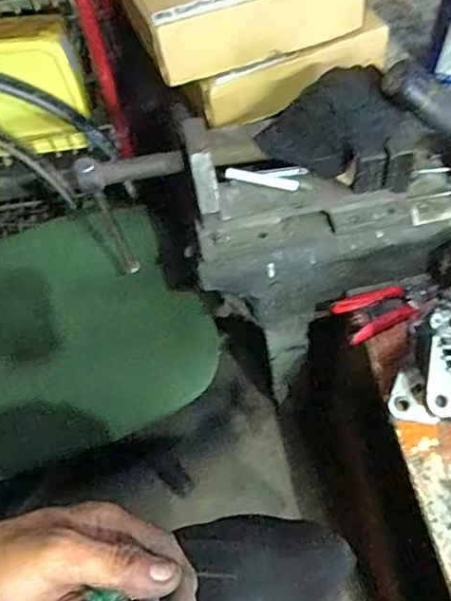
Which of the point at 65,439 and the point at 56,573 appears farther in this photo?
the point at 65,439

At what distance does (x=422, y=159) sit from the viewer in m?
0.692

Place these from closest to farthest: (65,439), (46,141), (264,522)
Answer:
1. (264,522)
2. (65,439)
3. (46,141)

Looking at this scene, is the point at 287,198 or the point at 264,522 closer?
the point at 264,522

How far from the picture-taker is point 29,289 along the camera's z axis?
3.306 ft

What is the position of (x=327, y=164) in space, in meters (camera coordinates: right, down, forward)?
(0.122, -0.163, 0.640)

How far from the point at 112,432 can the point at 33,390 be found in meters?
0.150

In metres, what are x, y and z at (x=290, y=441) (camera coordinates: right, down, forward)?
(0.131, 0.269, 1.085)

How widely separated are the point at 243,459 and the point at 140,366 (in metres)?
0.353

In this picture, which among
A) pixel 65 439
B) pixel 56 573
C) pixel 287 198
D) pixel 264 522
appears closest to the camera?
pixel 56 573

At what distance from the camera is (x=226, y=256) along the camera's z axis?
2.132 ft

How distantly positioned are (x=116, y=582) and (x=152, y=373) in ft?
1.818

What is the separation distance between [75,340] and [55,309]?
7.4 cm

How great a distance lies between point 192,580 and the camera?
325 millimetres

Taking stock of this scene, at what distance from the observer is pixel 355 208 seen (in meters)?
0.646

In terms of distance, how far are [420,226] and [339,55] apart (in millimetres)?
255

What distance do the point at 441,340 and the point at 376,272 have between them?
0.679 ft

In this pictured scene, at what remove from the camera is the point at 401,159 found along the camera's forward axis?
1.958 ft

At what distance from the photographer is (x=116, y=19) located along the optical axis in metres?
0.993

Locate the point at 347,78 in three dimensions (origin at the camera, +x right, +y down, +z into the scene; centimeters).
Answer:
(15.3, -27.6, 65.7)

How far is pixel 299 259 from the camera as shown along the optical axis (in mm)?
656

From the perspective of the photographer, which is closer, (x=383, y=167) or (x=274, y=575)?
(x=274, y=575)

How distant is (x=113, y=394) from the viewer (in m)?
0.867
